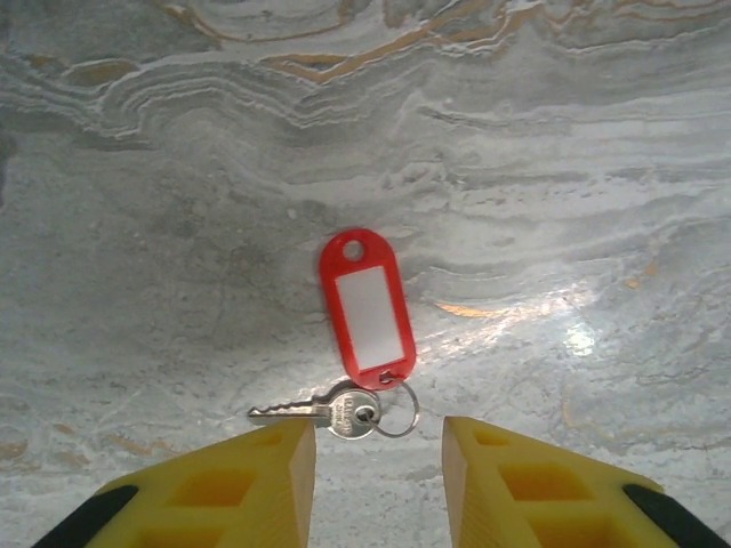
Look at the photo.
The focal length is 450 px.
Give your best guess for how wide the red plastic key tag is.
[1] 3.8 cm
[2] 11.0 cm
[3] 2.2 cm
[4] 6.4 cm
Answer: 3
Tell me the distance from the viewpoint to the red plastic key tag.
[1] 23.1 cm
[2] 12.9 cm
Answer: 2
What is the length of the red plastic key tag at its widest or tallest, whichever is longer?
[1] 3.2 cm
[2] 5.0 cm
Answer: 2
